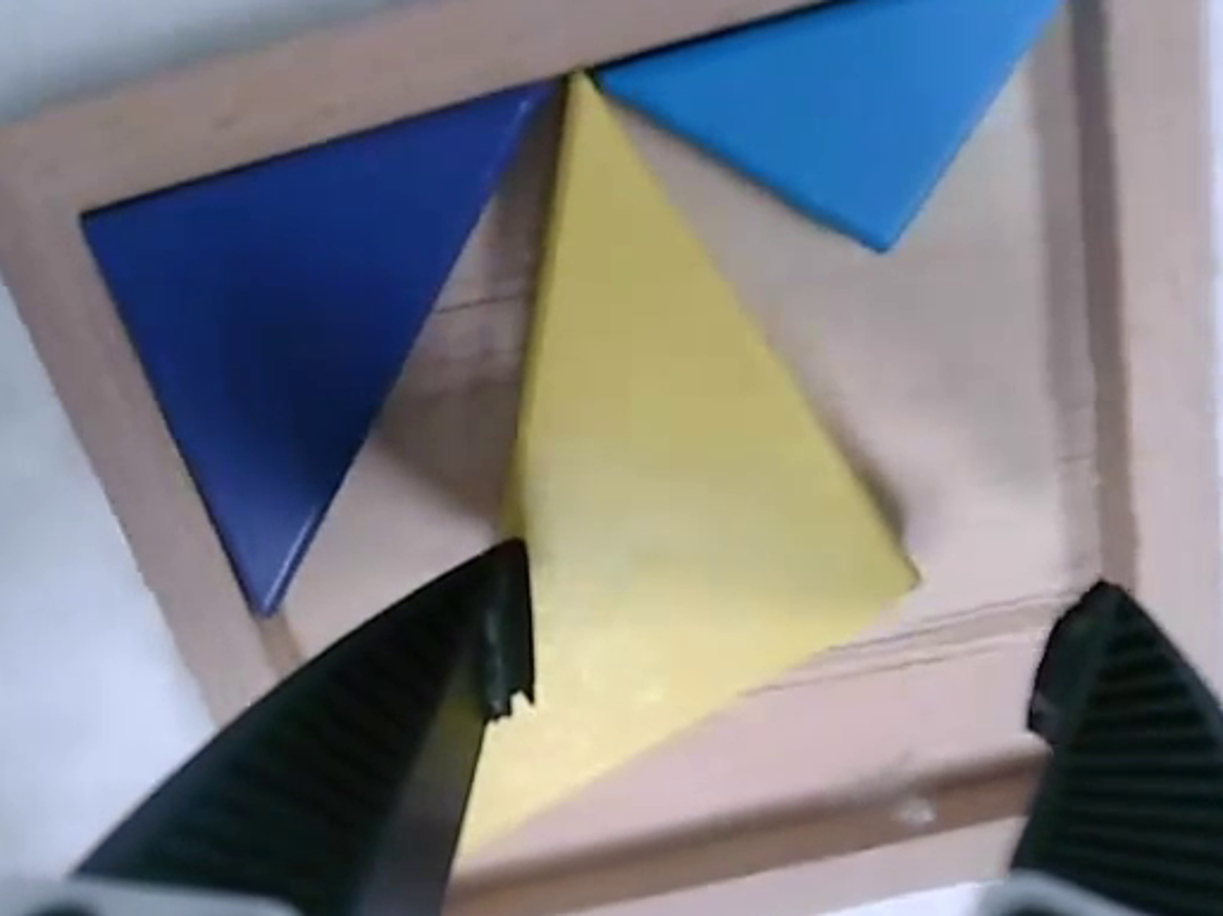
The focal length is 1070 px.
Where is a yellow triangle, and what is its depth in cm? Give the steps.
Location: (706, 535)
Edges: (516, 462), (875, 511)
Size in pixels = √((875 − 516)² + (511 − 462)²) = 362 px
True size ≈ 4.4 cm
Depth = focal length × true size ÷ size in pixels = 1070 × 4.4 ÷ 362 = 13.0 cm
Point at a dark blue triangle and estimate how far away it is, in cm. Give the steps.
Location: (272, 285)
Edges: (124, 203), (409, 352)
Size in pixels = √((409 − 124)² + (352 − 203)²) = 322 px
True size ≈ 3.4 cm
Depth = focal length × true size ÷ size in pixels = 1070 × 3.4 ÷ 322 = 11.3 cm
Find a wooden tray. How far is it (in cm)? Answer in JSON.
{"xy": [1009, 368], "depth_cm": 12.7}
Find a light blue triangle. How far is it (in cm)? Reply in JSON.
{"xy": [845, 103], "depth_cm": 11.2}
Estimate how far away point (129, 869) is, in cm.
8.1
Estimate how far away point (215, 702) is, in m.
0.139
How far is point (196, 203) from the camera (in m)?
0.116
